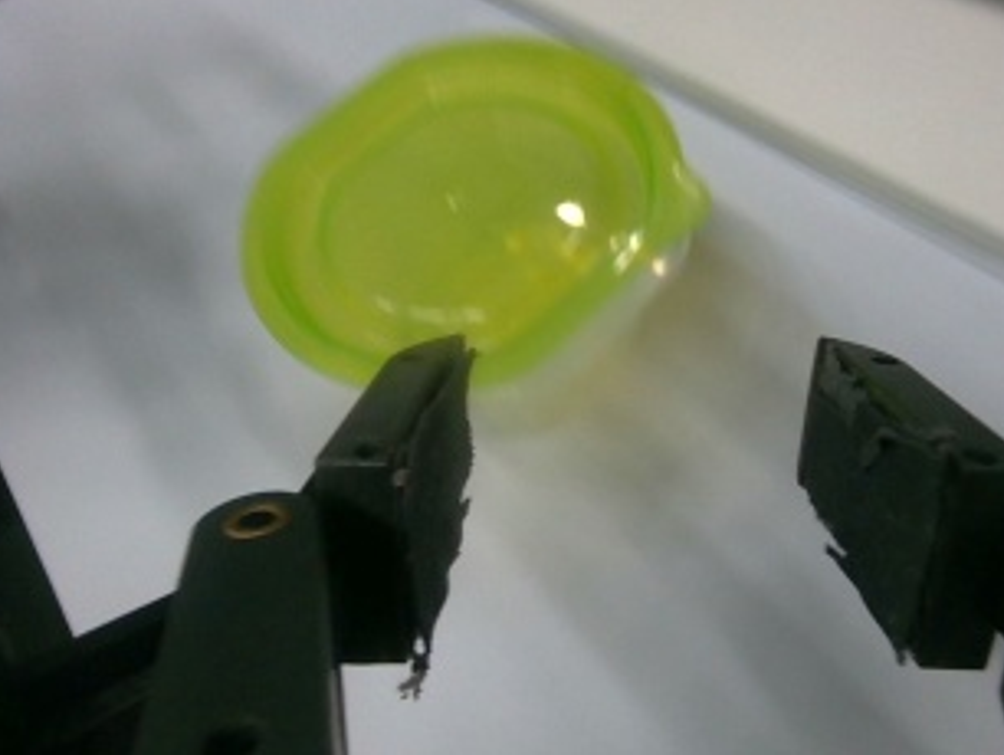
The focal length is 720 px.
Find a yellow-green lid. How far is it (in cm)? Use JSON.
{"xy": [464, 198], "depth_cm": 17.1}
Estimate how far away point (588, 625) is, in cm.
17.5
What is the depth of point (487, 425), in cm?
20.8
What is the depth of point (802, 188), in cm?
22.7
